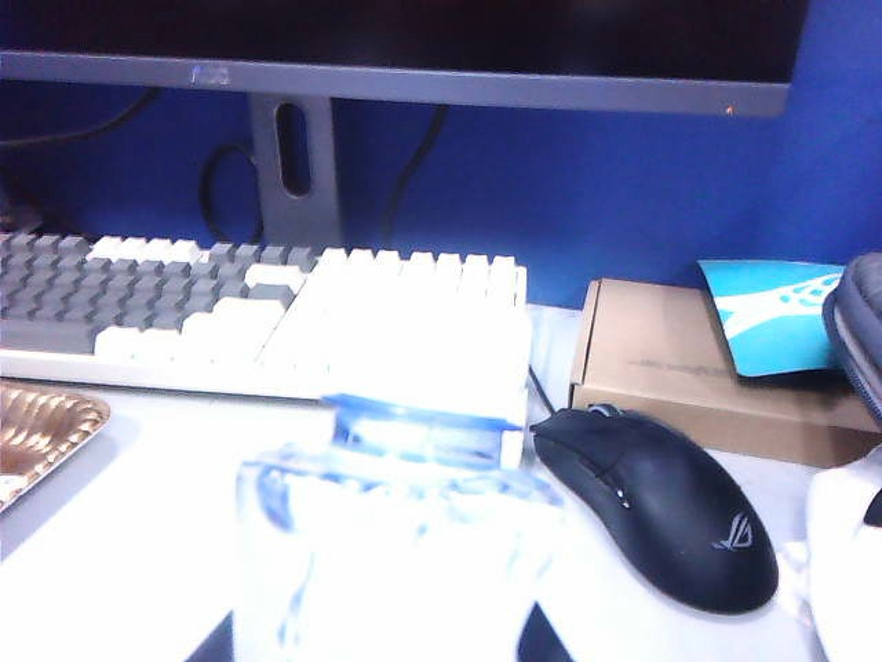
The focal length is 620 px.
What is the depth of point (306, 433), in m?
0.347
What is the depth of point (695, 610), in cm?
24.6
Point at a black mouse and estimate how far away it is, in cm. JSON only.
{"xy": [675, 510], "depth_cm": 25.4}
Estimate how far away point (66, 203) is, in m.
0.592
